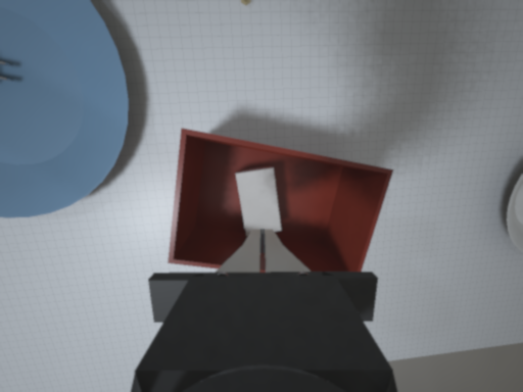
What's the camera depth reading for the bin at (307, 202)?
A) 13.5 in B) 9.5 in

B

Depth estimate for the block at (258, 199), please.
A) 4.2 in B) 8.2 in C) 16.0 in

B

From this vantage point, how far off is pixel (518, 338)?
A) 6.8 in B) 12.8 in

B

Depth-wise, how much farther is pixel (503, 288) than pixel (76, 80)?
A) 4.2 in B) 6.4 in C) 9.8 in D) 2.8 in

A

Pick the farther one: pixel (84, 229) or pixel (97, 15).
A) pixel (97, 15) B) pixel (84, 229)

B

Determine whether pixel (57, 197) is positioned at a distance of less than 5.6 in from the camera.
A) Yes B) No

B

